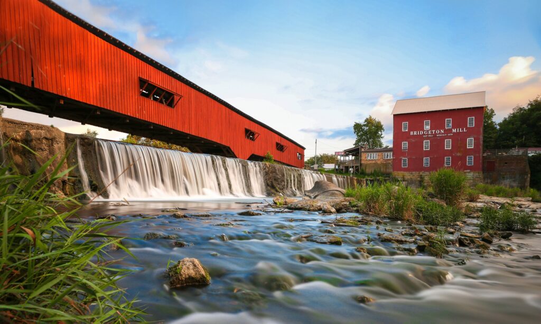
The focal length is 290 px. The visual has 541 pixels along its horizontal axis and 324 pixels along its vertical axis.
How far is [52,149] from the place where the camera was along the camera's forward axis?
936 centimetres

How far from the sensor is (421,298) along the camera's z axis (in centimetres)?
249

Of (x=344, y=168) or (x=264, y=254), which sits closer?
(x=264, y=254)

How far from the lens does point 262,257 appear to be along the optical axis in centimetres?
337

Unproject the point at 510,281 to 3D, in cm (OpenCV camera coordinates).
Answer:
(241, 120, 290)

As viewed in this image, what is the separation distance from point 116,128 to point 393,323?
60.2 feet

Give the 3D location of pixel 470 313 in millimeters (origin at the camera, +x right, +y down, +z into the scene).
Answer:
(1547, 1167, 2225)

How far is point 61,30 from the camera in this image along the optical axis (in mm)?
11453

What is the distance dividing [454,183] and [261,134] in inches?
829

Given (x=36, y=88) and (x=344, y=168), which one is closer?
(x=36, y=88)

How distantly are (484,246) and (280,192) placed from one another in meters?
17.2

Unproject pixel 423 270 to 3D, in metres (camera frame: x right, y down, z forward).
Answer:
(1.63, 1.15, 3.06)

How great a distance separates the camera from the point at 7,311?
1.07 m

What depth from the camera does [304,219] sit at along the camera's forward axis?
658 centimetres

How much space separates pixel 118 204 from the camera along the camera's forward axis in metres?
8.80

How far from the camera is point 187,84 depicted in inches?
722

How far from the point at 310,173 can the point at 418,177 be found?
1726cm

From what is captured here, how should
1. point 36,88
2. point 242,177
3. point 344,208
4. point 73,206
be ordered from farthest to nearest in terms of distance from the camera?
point 242,177
point 36,88
point 344,208
point 73,206

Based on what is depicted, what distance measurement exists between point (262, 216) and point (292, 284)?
4390 mm

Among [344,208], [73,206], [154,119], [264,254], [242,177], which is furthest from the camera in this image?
[242,177]

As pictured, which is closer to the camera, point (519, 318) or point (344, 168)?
point (519, 318)

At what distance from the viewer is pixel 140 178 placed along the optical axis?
12.7 metres

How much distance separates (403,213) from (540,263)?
332 centimetres
